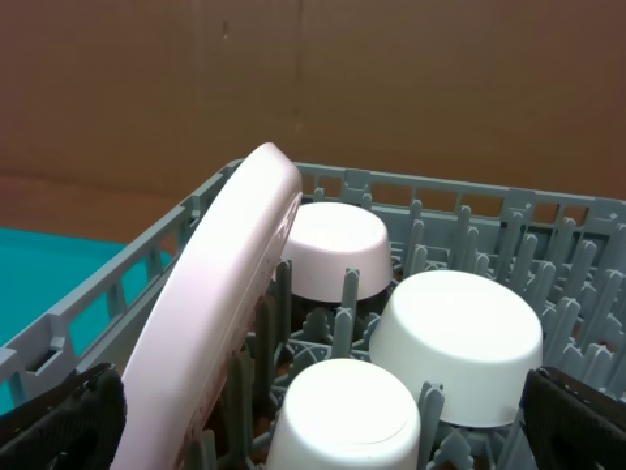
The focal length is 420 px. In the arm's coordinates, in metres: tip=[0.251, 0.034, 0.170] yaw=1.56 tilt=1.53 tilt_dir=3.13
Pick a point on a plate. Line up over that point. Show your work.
Plate: at (217, 313)
Where the gripper would land: below the image
Gap right in the image ~ -0.033 m
Gap up in the image ~ 0.043 m
Image right, in the arm's axes = (cos(yaw), sin(yaw)) = (cos(1.56), sin(1.56)) = (0.011, 1.000)
Image up, in the arm's axes = (-sin(yaw), cos(yaw)) = (-1.000, 0.011)
Move = gap right * image right + gap up * image up = -0.033 * (0.011, 1.000) + 0.043 * (-1.000, 0.011) = (-0.043, -0.033) m
Target = tip + move = (0.251, 0.034) + (-0.043, -0.033) = (0.208, 0.001) m
Length of the move = sqrt((-0.043)**2 + (-0.033)**2) = 0.054 m
Lined up before moving (within 0.02 m)? 0.054 >= 0.02, so no
